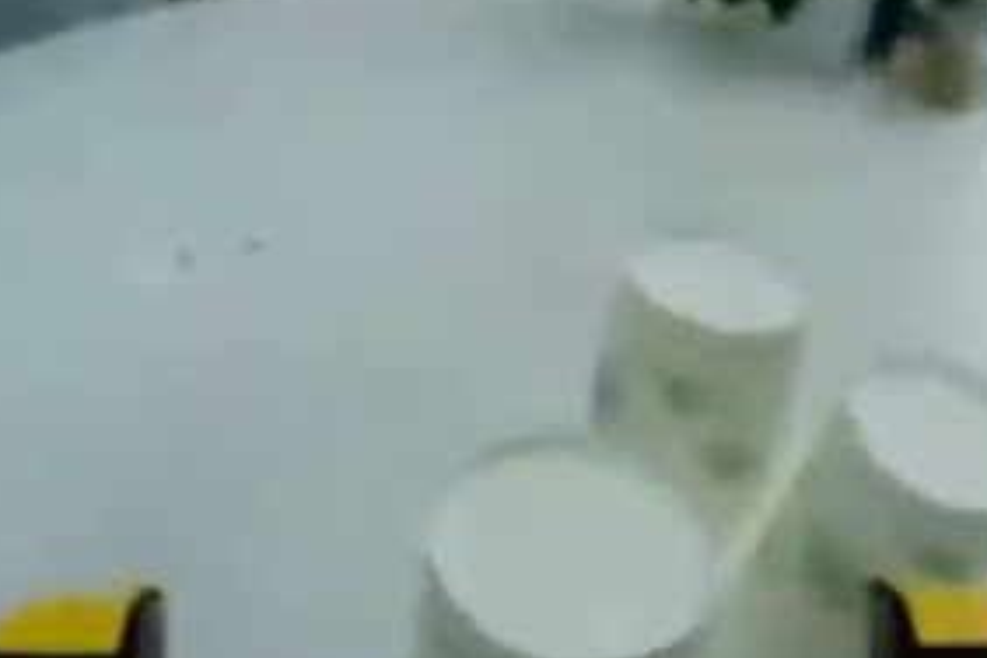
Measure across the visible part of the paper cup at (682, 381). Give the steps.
True span ≈ 5.2 cm
Edge pixels: (600, 361), (787, 407)
Apparent span = √((787 - 600)² + (407 - 361)²) = 193 px
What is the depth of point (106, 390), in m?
0.261
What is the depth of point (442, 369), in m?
0.284
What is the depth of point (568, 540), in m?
0.123
